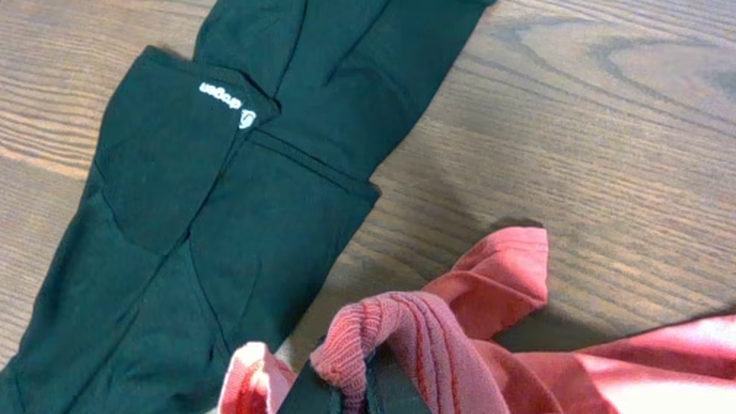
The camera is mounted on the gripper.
Measured from the camera, the spot at x=267, y=293 is 36.8cm away.
Seen from the camera, the spot at x=561, y=270 lies at a depth of 37.3cm.
From where the picture was taken, the spot at x=471, y=283 is about 34.3cm away.
